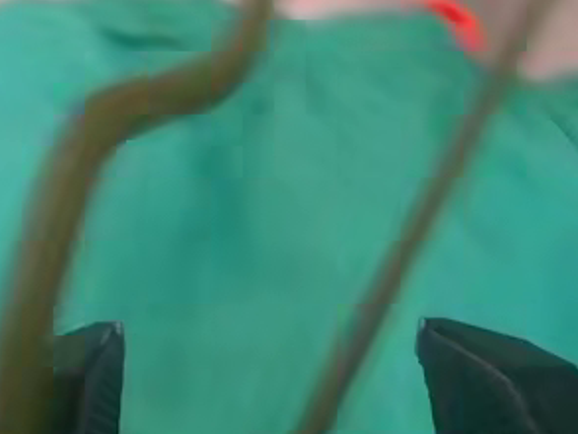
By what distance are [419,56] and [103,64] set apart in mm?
96

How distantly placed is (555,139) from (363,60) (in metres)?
0.060

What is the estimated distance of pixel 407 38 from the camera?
0.816 ft

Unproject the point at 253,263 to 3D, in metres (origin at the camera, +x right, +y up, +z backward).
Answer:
(-0.009, -0.012, -0.203)

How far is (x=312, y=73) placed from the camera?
244 millimetres

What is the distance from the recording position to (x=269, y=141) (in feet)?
0.748

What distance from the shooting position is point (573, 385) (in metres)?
0.078

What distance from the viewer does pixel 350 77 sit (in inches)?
9.43

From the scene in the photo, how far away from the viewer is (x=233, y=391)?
181 mm

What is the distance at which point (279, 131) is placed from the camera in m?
0.230

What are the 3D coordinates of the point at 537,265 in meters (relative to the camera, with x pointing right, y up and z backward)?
(0.063, -0.013, -0.205)

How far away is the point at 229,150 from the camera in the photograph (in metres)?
0.227

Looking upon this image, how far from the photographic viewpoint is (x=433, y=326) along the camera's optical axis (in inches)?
3.97

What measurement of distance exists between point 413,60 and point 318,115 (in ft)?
0.113

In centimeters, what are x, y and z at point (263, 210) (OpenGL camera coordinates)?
(-0.7, 0.2, -21.3)

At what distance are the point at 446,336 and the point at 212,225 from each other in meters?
0.122
